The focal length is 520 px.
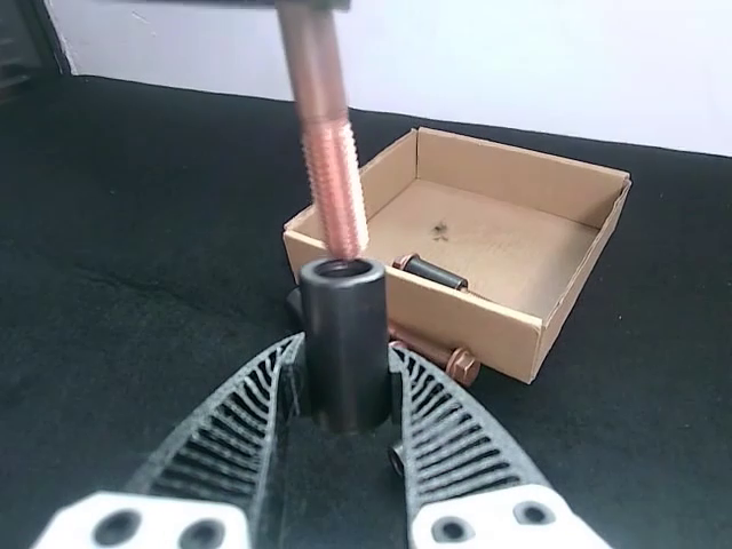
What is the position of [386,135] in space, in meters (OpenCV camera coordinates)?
(0.024, -0.125, 0.493)

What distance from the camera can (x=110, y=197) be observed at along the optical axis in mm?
456

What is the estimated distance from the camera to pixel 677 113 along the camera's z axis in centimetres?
41.6

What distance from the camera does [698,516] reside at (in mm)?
206

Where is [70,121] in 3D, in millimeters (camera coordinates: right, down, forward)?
(-338, -169, 607)

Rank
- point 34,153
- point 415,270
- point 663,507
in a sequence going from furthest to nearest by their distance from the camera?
point 34,153 > point 415,270 > point 663,507

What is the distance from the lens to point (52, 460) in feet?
0.837

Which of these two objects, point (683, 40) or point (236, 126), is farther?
point (236, 126)

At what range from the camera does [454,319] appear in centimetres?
26.1

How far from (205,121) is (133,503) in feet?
1.799

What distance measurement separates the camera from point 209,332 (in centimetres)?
31.5

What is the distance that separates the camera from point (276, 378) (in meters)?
0.111

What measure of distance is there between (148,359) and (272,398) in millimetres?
225

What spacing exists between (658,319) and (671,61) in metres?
0.228

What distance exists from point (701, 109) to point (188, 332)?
41.5cm

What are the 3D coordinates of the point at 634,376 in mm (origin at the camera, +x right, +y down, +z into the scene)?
(137, 55, 262)

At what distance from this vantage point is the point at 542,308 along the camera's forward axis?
0.302 m

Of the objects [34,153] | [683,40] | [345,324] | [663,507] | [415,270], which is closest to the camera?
[345,324]

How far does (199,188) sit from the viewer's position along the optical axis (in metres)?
0.454

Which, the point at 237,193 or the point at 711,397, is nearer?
the point at 711,397

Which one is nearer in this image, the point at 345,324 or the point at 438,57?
the point at 345,324

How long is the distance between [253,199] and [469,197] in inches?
6.91

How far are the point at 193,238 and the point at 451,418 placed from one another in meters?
0.331
